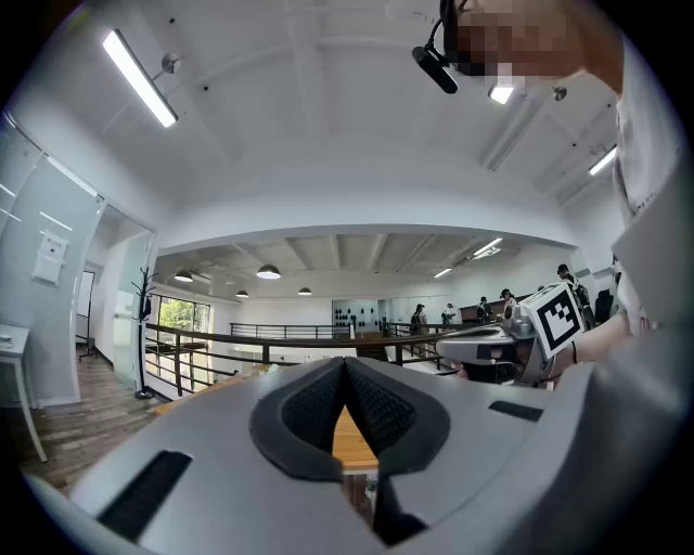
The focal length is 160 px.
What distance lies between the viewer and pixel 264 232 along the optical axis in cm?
176.3

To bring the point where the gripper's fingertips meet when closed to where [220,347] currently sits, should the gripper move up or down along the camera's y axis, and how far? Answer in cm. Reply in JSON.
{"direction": "down", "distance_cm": 305.3}

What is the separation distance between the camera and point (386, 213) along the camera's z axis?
1.75 m

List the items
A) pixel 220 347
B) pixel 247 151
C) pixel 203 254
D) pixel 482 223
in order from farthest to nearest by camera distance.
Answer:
pixel 220 347, pixel 203 254, pixel 247 151, pixel 482 223

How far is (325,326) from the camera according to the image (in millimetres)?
7346

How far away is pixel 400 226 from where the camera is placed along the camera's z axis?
5.668 feet

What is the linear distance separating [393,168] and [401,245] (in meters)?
3.83

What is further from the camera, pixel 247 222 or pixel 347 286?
pixel 347 286

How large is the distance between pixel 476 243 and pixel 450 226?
459.7cm

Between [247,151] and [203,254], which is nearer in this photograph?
[247,151]

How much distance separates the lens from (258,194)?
1893 mm

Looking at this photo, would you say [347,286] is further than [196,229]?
Yes

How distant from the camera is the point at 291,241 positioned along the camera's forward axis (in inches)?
201.91

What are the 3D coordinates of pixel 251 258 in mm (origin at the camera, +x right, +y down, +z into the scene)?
(-3499, -759, 5675)

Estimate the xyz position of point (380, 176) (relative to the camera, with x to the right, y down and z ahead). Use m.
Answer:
(0.474, -1.348, 1.918)

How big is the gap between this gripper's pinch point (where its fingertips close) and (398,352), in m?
1.56

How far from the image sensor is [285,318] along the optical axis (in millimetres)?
7444

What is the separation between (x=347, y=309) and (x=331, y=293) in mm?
1082

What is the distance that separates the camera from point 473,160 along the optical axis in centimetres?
205.3

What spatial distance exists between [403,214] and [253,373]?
2116 millimetres

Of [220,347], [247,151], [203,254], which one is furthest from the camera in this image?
[220,347]

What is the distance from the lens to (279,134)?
1938 millimetres

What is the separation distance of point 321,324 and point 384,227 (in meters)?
6.50

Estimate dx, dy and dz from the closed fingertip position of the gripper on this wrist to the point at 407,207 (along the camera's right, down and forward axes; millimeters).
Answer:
(740, -895, 1666)

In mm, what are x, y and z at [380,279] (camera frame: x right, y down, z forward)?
(1716, 27, 7656)

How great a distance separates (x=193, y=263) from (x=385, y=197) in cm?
702.1

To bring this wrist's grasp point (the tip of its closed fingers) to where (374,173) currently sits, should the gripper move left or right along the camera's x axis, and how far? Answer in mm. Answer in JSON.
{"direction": "right", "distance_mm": 397}
